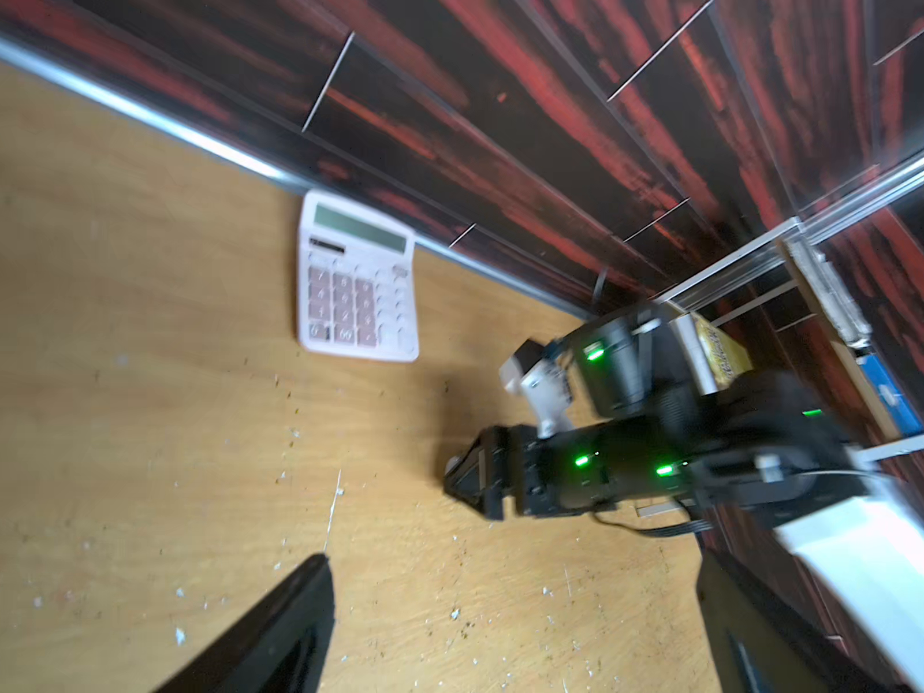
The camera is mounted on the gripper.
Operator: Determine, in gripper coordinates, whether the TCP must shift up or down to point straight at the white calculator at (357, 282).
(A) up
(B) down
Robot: B
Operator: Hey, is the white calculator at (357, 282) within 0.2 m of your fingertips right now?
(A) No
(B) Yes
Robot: A
